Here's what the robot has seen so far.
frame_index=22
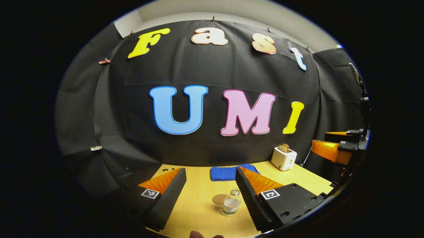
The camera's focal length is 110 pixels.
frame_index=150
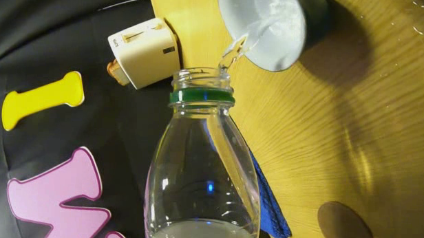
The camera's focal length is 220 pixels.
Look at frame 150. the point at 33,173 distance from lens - 44.2cm
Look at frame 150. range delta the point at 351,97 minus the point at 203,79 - 3.2cm
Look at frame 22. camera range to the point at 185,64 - 51.1cm
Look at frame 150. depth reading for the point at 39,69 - 60.8cm
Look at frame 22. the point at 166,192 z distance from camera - 7.4cm
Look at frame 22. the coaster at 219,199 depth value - 42.2cm
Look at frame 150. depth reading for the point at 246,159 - 9.9cm
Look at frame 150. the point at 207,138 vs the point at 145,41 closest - the point at 207,138
